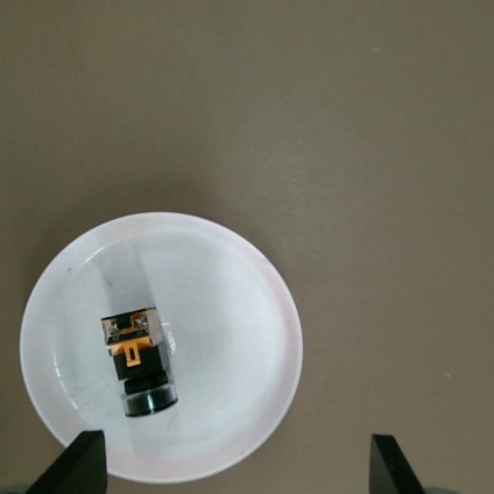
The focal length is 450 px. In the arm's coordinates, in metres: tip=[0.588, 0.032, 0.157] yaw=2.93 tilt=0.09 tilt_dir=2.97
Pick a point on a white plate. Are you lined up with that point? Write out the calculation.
White plate: pixel (224, 302)
Where the gripper would land: (235, 342)
Gap right in the picture: about -0.007 m
Gap up in the picture: about 0.028 m
Picture right, in the arm's axes = (cos(yaw), sin(yaw)) = (cos(2.93), sin(2.93)) = (-0.978, 0.210)
Picture up, in the arm's axes = (-sin(yaw), cos(yaw)) = (-0.210, -0.978)
Move = gap right * picture right + gap up * picture up = -0.007 * (-0.978, 0.210) + 0.028 * (-0.210, -0.978) = (0.001, -0.029) m
New position = tip + move = (0.588, 0.032) + (0.001, -0.029) = (0.589, 0.003) m
Distance to move = sqrt(0.001^2 + (-0.029)^2) = 0.029 m
Lined up (within 0.02 m)? 0.029 >= 0.02, so no
